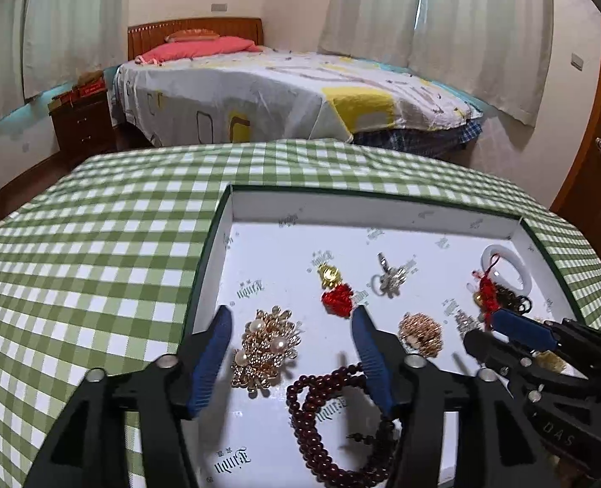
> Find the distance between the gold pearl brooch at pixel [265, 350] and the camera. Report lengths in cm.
12.7 cm
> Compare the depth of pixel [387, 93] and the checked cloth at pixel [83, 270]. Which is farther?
pixel [387, 93]
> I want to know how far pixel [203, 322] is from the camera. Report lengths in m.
0.131 m
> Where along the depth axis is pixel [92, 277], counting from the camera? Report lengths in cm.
15.5 cm
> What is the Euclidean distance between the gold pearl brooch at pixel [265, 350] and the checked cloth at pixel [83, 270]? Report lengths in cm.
16.8 cm
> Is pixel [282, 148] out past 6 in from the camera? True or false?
true
